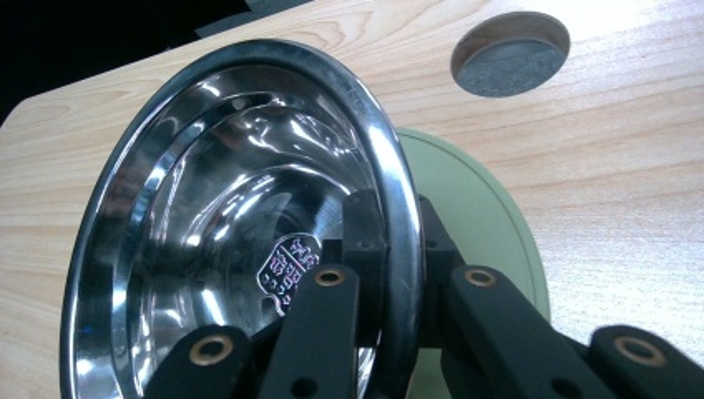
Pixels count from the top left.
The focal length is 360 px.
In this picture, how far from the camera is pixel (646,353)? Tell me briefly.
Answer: Measured from the camera, pixel (646,353) is 54 mm away.
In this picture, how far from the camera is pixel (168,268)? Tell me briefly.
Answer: Measured from the camera, pixel (168,268) is 171 mm away.
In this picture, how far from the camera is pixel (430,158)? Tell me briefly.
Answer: Measured from the camera, pixel (430,158) is 153 mm away.
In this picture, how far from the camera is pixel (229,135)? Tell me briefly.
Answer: Measured from the camera, pixel (229,135) is 167 mm away.
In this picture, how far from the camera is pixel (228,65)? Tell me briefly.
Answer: Measured from the camera, pixel (228,65) is 128 mm away.
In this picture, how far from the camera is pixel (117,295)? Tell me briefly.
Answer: Measured from the camera, pixel (117,295) is 160 mm away.
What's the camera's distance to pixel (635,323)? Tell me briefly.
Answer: From the viewpoint of this photo, pixel (635,323) is 105 mm away.
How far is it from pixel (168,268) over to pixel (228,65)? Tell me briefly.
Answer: distance from pixel (168,268) to pixel (228,65) is roughly 101 mm
